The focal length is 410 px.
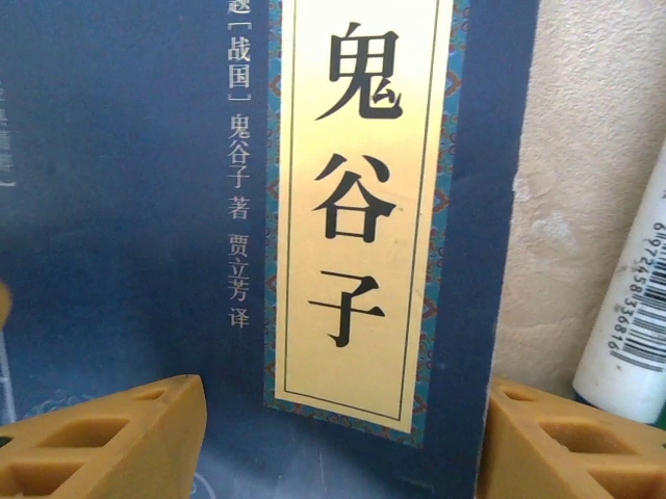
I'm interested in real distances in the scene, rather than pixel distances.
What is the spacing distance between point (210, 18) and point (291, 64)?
0.060 ft

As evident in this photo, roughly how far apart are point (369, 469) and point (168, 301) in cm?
5.3

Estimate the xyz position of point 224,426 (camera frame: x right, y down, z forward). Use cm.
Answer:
(-2.3, 3.9, 8.8)

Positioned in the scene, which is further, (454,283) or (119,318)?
(119,318)

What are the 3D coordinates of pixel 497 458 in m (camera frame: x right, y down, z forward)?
(0.031, 0.039, 0.075)

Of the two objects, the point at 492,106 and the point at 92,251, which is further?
the point at 92,251

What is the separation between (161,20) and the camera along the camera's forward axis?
7.6cm

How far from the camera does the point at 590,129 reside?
7.7 centimetres

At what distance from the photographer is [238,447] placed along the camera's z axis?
8.8 cm

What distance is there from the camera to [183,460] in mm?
84

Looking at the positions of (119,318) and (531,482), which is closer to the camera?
(531,482)

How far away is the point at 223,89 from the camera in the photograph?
7.6 centimetres

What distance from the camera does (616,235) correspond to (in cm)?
7.9

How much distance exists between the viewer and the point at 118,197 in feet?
0.282

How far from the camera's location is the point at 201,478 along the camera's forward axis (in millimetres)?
94

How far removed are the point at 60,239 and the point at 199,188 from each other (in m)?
0.039

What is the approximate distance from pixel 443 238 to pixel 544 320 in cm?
3.7
